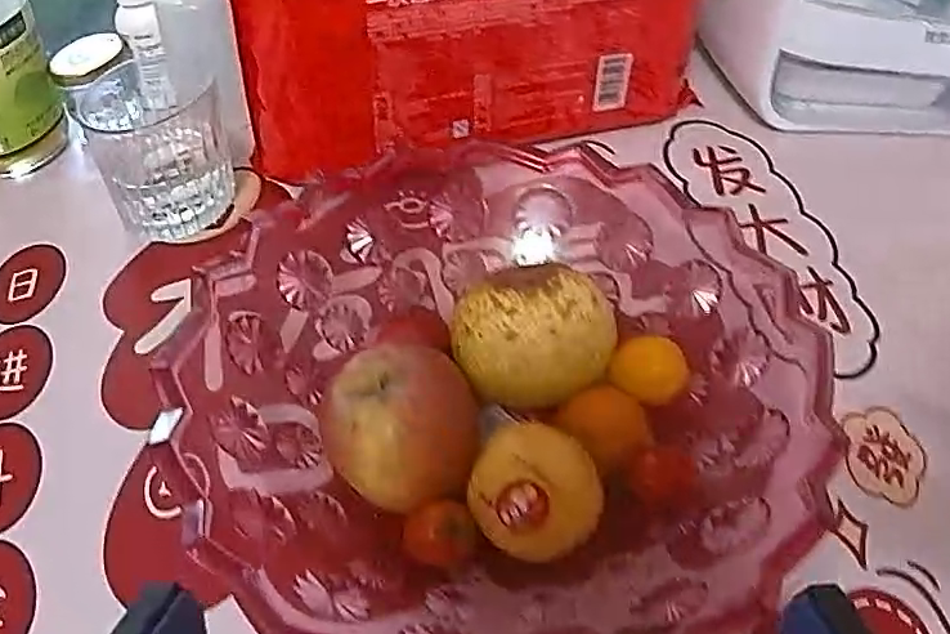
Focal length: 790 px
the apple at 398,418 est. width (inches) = 2.5
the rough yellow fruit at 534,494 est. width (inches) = 2.1
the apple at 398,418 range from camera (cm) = 30.0
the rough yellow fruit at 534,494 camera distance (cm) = 28.9
